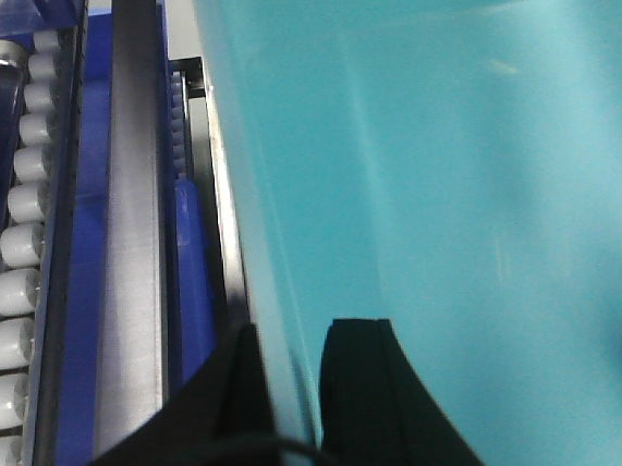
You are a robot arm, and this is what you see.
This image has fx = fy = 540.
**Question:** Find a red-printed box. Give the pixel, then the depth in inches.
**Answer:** This image doesn't seem to have a red-printed box in it.

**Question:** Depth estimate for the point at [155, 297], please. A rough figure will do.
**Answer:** 12 inches

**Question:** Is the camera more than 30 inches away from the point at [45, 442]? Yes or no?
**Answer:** No

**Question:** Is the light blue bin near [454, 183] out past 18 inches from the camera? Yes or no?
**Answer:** No

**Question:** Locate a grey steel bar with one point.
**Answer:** [133, 238]

